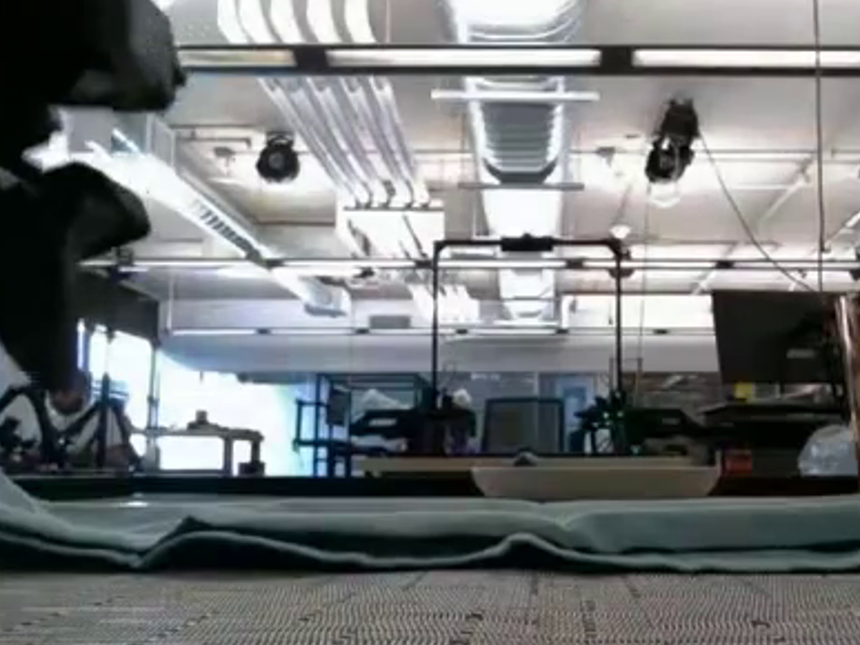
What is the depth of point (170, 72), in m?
0.269
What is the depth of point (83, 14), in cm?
22.9
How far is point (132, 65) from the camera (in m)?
0.247
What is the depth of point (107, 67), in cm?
24.8
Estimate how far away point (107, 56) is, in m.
0.241
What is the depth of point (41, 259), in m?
0.267
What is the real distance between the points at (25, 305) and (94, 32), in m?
0.100
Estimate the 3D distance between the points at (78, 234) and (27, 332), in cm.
4.4
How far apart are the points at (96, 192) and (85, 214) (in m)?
0.027
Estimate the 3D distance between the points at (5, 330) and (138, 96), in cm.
9.7
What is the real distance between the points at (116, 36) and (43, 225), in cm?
8.1
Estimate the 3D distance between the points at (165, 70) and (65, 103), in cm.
4.1
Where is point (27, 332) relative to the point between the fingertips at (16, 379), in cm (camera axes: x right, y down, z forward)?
-1.3, -1.7, 2.3
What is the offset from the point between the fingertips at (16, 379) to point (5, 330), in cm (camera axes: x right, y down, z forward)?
-2.1, -1.8, 2.3
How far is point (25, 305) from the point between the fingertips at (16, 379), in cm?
4.0
